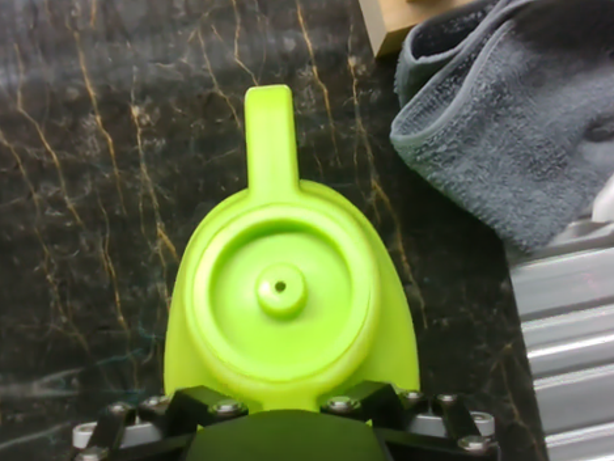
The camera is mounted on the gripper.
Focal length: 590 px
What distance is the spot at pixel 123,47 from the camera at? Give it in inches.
15.2

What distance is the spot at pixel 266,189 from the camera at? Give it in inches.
9.6

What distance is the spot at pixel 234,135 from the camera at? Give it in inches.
15.3

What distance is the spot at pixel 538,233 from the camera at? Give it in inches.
14.3

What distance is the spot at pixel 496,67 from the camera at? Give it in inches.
12.7

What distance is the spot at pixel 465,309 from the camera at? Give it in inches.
15.6

